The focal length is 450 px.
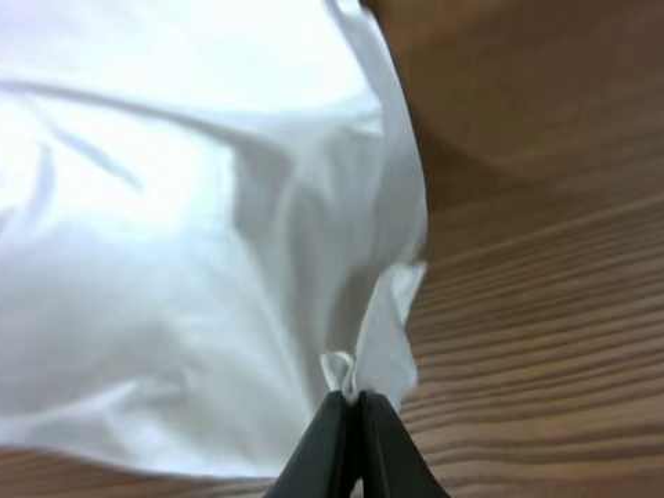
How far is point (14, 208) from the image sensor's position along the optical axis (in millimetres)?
353

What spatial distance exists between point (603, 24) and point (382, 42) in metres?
0.11

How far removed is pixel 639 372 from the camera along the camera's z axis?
0.23 meters

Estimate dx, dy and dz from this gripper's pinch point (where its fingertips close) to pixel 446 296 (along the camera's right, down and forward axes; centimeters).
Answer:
(6.0, -0.7, 16.3)

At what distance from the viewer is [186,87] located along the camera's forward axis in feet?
0.94

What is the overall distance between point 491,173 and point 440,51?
2.77 inches

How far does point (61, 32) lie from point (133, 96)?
0.230 feet

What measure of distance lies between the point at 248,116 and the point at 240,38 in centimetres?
4.5

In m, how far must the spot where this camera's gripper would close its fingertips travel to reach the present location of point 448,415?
0.20

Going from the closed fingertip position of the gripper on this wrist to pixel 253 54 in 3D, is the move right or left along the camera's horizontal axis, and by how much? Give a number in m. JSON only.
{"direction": "left", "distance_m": 0.052}

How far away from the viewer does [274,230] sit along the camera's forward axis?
0.914 ft

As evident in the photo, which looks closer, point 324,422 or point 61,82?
point 324,422

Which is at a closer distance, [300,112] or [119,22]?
[300,112]

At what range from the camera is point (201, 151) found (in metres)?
0.29

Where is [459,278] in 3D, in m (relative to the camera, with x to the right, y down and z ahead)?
(0.074, 0.017, 0.253)

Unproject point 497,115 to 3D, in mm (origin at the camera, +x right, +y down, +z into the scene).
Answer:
(88, -71, 230)

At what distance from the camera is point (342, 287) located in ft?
0.88

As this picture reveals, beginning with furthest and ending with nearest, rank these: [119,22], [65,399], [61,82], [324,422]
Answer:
[65,399]
[61,82]
[119,22]
[324,422]

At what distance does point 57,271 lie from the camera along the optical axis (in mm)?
350

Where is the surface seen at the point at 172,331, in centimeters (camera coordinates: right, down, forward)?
(-11.1, 5.8, 32.3)

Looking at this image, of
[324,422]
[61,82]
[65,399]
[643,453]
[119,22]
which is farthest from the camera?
[65,399]

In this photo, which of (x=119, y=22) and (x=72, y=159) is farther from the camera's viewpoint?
(x=72, y=159)

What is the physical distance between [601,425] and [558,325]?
6.2cm

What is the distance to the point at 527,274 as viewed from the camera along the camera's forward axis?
239 mm

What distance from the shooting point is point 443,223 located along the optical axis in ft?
0.82

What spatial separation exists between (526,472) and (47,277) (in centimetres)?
36.3

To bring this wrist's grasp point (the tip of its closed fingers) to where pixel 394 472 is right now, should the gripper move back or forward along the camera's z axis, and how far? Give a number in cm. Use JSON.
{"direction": "back", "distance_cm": 3.5}
